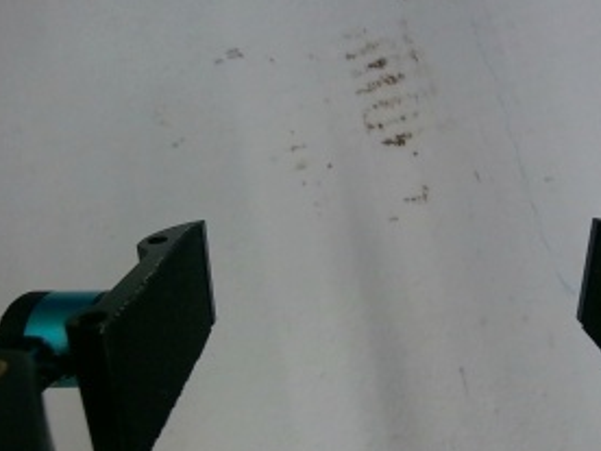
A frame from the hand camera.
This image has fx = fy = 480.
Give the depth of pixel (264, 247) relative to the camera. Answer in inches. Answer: 10.0 in
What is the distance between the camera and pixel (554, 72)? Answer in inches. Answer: 10.1 in
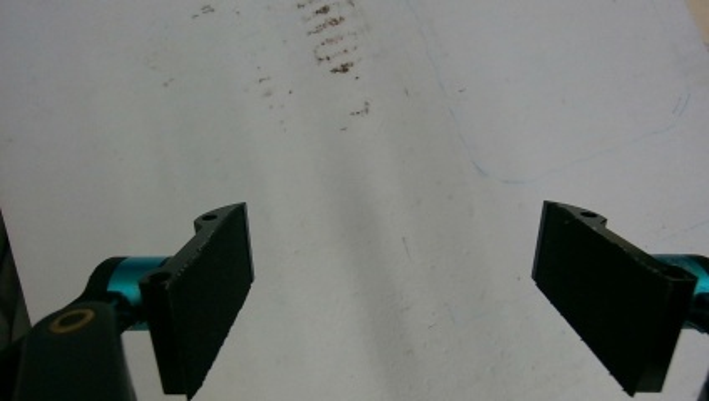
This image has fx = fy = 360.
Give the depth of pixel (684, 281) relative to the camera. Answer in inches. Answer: 2.4 in
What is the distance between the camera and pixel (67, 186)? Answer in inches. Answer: 9.3 in
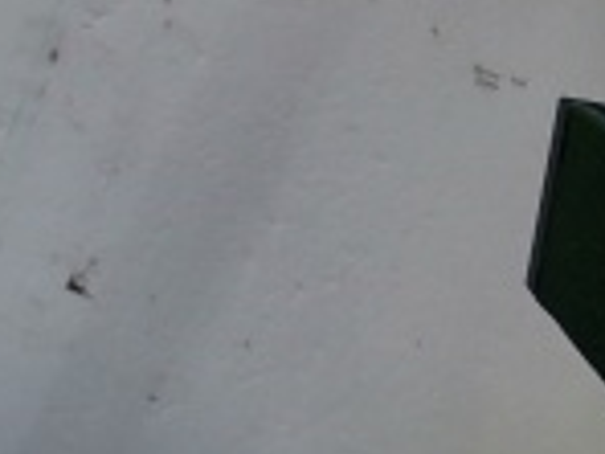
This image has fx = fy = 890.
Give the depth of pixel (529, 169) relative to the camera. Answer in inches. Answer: 11.4 in
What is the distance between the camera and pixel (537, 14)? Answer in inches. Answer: 11.4 in
